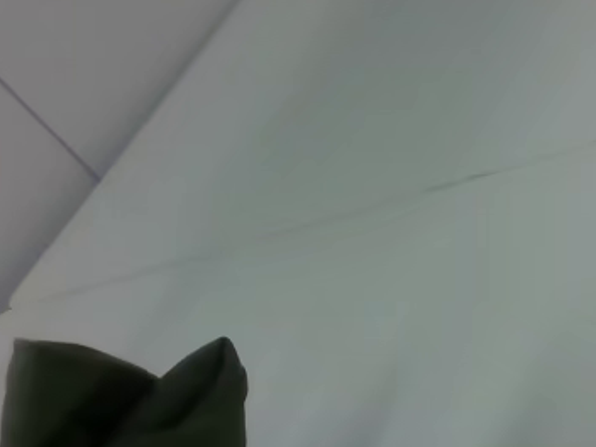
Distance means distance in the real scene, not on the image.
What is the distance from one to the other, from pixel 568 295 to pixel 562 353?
3.4cm

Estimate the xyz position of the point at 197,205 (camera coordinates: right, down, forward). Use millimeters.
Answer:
(-82, -14, 853)

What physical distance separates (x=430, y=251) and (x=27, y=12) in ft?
2.356

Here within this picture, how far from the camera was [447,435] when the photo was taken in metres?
0.425

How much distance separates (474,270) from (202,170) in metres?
0.446

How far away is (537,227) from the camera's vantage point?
49.5 centimetres

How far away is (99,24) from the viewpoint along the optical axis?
46.35 inches

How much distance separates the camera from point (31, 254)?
1.092 meters

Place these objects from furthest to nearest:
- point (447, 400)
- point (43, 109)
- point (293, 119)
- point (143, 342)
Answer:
point (43, 109), point (293, 119), point (143, 342), point (447, 400)

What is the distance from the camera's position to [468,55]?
2.320 ft

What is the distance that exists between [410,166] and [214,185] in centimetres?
26.0

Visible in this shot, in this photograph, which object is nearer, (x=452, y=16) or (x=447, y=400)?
(x=447, y=400)

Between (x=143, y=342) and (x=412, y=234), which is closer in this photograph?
(x=412, y=234)

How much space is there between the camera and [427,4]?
0.839m

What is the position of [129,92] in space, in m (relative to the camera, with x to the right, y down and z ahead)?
(-0.189, -0.148, 1.192)

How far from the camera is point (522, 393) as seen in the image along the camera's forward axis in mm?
413

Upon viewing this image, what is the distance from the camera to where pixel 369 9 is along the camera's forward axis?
0.930 metres

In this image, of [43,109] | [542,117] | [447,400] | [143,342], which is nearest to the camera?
[447,400]

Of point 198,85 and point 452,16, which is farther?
point 198,85

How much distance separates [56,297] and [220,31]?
455 mm

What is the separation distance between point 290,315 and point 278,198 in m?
0.163

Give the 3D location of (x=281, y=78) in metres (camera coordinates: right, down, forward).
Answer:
(-0.014, -0.133, 0.954)

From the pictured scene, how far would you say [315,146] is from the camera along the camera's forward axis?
77.3 centimetres
